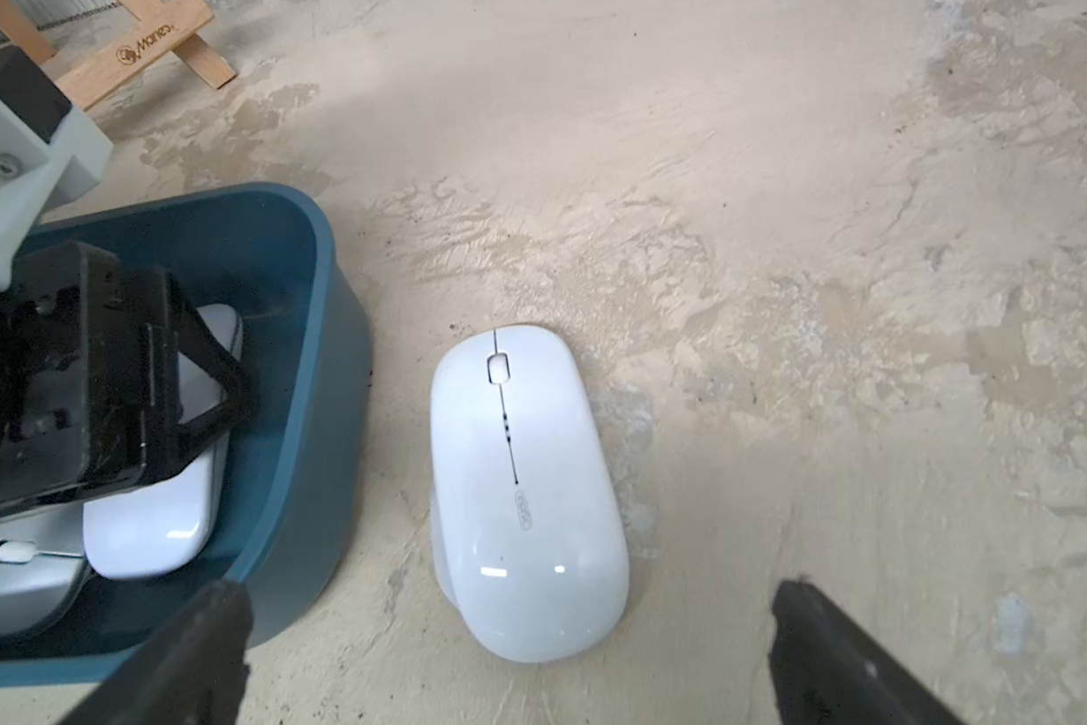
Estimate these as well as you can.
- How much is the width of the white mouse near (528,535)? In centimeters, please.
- Around 6.0cm across.
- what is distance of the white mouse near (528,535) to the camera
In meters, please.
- Maybe 0.183m.
